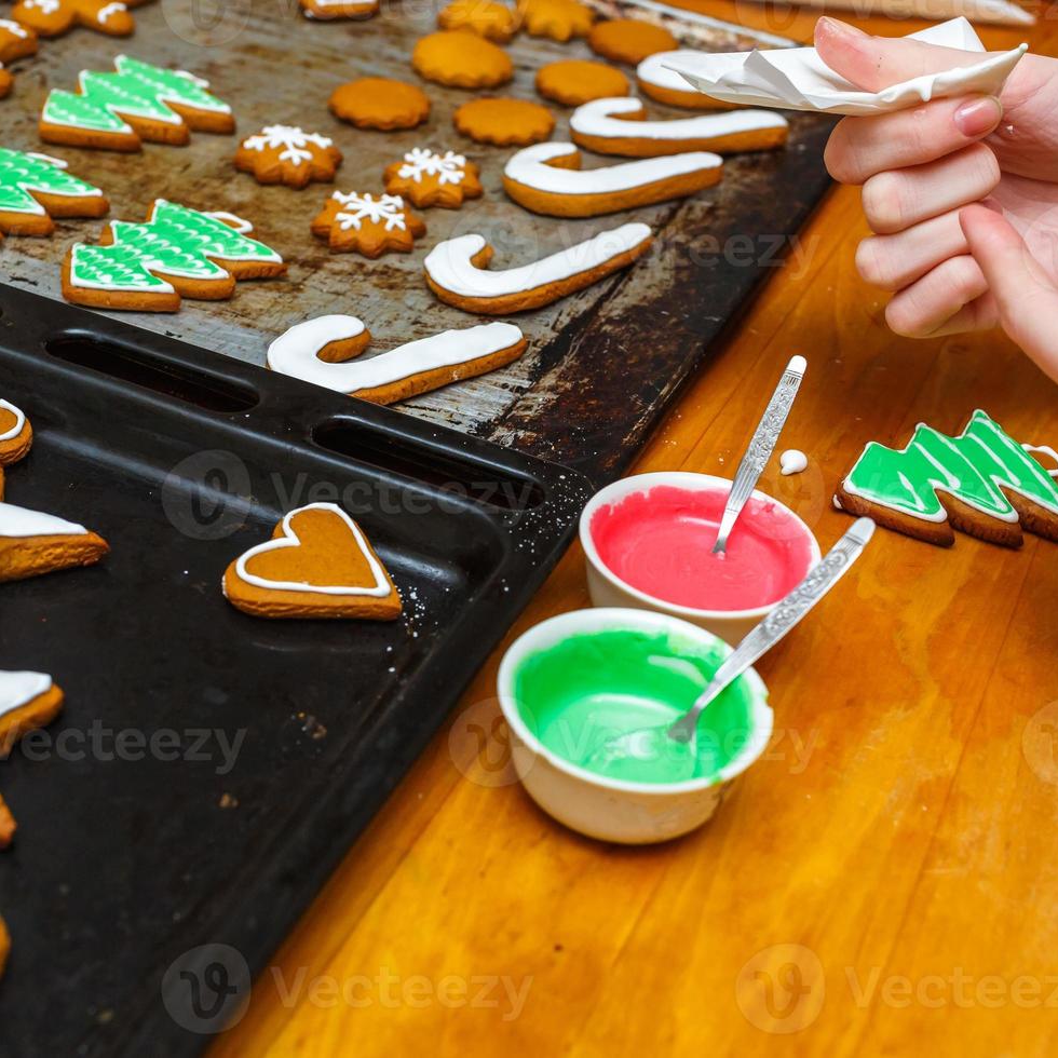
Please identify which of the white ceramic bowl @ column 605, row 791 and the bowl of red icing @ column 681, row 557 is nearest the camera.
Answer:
The white ceramic bowl
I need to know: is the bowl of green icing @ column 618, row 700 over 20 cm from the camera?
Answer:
Yes
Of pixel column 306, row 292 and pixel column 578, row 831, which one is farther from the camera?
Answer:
Pixel column 306, row 292
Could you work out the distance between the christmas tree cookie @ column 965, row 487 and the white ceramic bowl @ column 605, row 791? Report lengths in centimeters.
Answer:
22.1 cm
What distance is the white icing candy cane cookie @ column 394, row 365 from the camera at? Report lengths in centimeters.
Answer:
68.7 cm
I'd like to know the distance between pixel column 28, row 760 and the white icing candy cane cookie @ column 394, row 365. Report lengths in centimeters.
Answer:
22.0 cm
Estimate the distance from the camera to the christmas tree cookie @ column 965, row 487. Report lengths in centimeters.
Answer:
66.2 cm
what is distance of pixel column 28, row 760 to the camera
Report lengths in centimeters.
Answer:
53.4 cm
